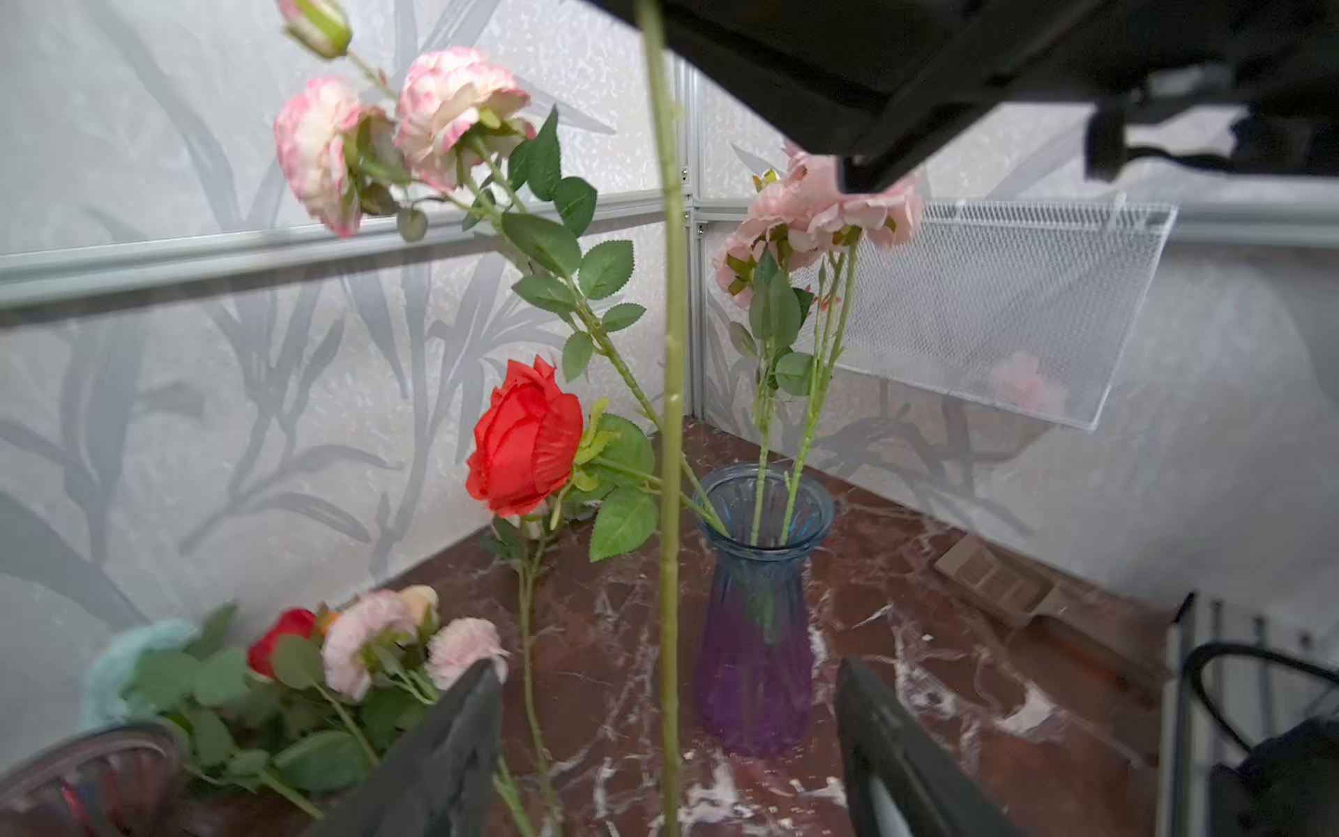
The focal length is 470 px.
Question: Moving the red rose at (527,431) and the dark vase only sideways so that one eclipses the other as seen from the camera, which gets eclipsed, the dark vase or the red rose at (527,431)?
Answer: The dark vase

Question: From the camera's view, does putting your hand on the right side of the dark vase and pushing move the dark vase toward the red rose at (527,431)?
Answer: Yes

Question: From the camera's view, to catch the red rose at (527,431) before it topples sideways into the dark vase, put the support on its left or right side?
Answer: Right

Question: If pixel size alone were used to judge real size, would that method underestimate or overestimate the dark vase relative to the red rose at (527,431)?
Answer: Underestimate

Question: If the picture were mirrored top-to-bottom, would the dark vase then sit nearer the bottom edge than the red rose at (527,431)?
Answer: No

